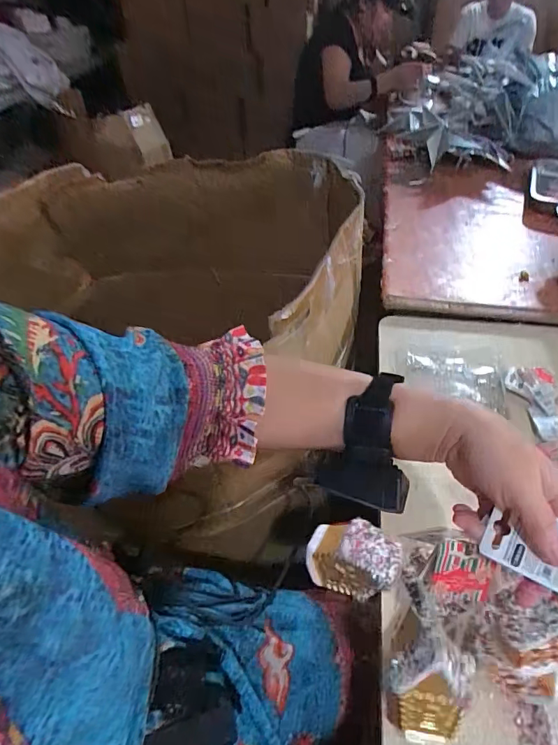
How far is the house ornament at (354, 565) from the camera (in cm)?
42.0
